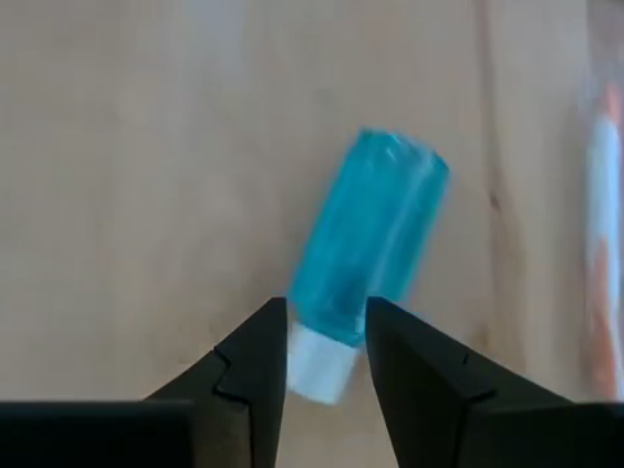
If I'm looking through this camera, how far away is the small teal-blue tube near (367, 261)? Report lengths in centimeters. Approx. 13.8 cm
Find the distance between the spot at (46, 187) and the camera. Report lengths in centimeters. Approx. 14.2 cm
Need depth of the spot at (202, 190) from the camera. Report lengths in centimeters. Approx. 15.0 cm
